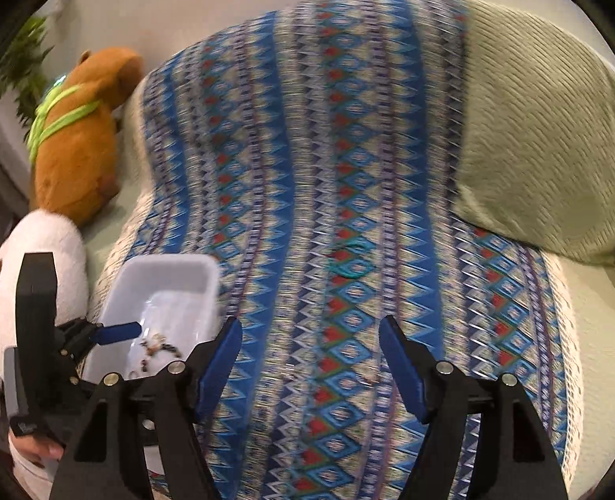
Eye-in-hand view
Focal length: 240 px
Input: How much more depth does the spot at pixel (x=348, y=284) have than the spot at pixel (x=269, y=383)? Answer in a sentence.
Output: Depth difference is 5.4 centimetres.
